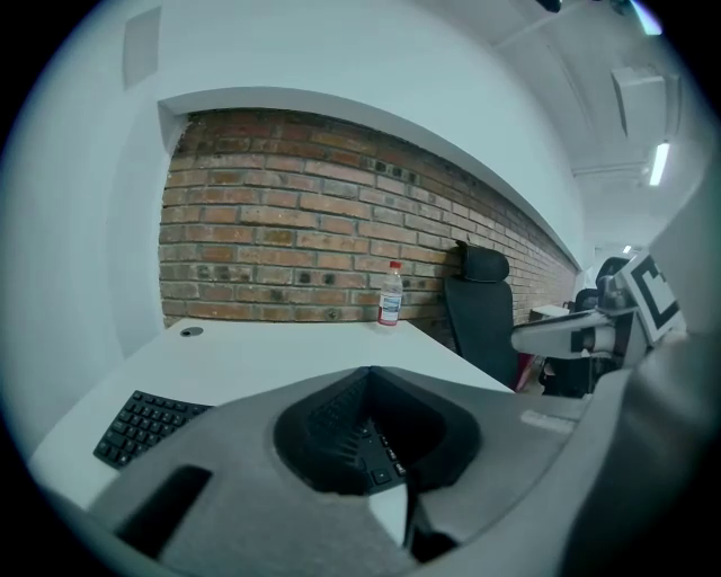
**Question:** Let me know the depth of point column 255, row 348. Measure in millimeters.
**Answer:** Roughly 349 millimeters from the viewpoint.

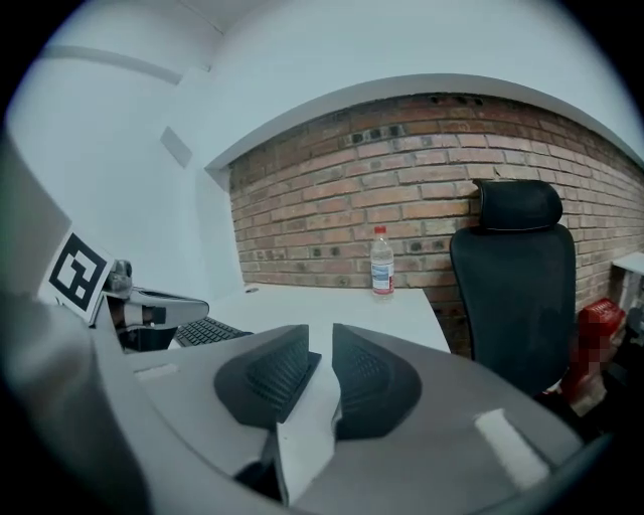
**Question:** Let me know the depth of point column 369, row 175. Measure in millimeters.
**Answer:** Roughly 485 millimeters from the viewpoint.

